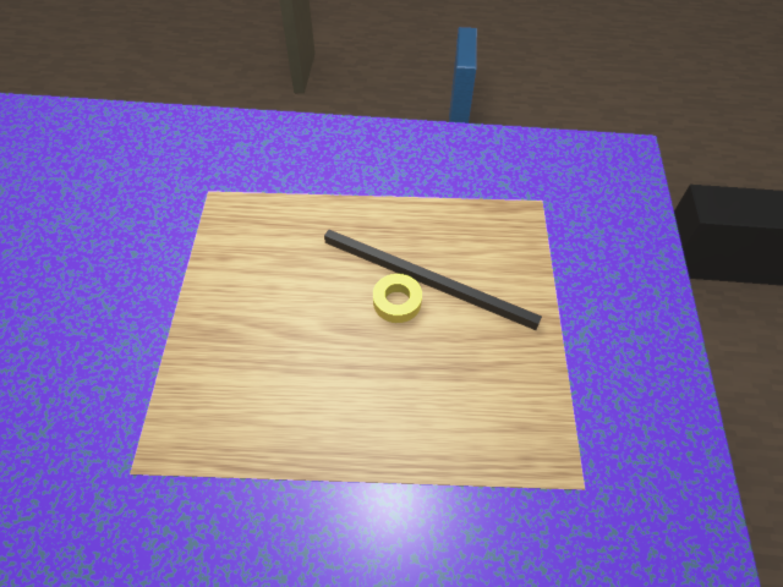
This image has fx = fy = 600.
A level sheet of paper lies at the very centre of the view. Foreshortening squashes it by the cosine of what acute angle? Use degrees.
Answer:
34
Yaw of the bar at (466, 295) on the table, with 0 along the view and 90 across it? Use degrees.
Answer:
64
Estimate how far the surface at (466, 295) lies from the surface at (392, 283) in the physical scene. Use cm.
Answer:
9.4
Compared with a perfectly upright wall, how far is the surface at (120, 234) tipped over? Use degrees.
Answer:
90
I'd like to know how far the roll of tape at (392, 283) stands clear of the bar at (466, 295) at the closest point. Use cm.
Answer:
1.0
